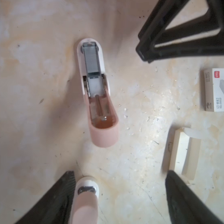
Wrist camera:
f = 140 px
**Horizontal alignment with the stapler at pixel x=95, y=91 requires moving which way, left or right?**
left

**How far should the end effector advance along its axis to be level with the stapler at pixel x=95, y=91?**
7.1 cm

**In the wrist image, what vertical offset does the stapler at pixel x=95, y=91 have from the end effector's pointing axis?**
up by 3.3 cm

